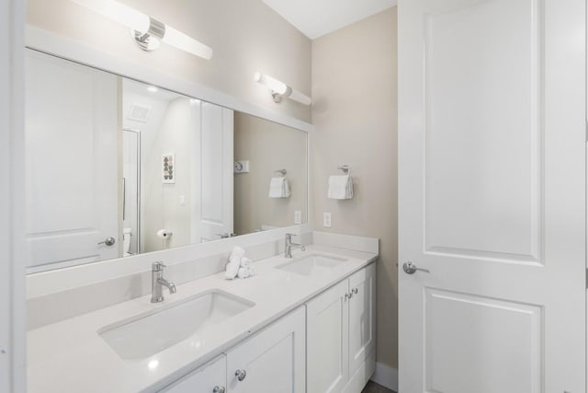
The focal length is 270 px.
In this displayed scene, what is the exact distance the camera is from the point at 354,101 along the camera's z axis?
203cm

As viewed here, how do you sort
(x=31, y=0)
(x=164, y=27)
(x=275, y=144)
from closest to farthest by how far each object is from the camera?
(x=31, y=0) < (x=164, y=27) < (x=275, y=144)

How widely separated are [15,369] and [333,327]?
4.25 ft

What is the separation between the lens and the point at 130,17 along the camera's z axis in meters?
1.04

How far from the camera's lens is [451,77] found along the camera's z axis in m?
1.36

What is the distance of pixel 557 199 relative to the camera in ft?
3.79

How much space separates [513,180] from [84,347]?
1.74 m

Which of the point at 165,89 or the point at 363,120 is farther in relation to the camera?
the point at 363,120

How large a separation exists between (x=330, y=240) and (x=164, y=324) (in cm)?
135

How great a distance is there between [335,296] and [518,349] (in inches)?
33.4

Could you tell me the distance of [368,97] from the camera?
1.96 meters

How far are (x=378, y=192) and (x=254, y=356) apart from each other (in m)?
1.36

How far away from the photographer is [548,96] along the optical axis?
1169 mm

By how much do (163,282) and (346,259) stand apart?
1.16 m

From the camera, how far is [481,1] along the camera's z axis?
1.28 meters

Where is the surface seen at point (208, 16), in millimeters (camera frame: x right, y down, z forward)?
(-460, -965, 1462)

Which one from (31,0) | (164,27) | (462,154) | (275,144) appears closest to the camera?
(31,0)

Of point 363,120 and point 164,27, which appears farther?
point 363,120

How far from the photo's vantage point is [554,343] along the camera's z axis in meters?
1.18

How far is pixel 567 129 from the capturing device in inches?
44.7

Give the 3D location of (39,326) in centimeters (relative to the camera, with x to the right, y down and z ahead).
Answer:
(-84, 43, 90)

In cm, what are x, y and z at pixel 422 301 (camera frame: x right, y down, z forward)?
(69, 56, 146)
